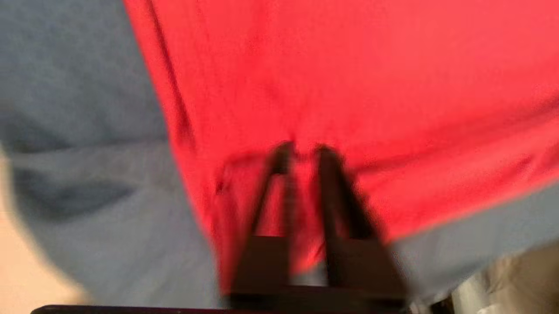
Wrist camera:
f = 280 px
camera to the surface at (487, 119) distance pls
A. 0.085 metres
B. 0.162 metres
B. 0.162 metres
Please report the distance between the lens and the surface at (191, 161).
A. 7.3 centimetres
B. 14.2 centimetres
B. 14.2 centimetres
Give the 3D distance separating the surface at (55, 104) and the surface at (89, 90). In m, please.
0.020 metres
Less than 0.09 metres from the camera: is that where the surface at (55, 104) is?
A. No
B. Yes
A. No
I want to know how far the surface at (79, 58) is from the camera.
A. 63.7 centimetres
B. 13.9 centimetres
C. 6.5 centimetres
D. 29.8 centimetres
B. 13.9 centimetres
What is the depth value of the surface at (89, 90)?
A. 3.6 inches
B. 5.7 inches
B. 5.7 inches
